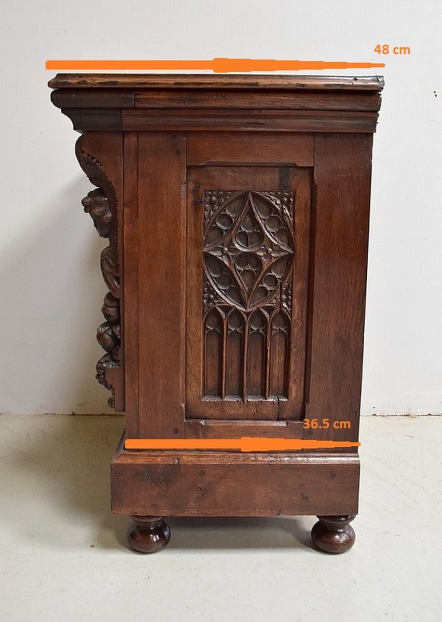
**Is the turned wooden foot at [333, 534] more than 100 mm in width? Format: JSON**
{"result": false}

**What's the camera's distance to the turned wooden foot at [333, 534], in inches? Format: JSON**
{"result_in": 63.1}

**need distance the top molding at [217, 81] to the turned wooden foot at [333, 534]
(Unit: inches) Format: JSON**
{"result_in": 27.9}

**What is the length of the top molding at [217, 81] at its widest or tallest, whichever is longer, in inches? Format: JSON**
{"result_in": 18.7}

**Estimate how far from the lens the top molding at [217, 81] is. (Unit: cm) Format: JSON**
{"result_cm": 148.1}

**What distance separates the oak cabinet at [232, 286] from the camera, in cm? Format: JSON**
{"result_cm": 157.8}

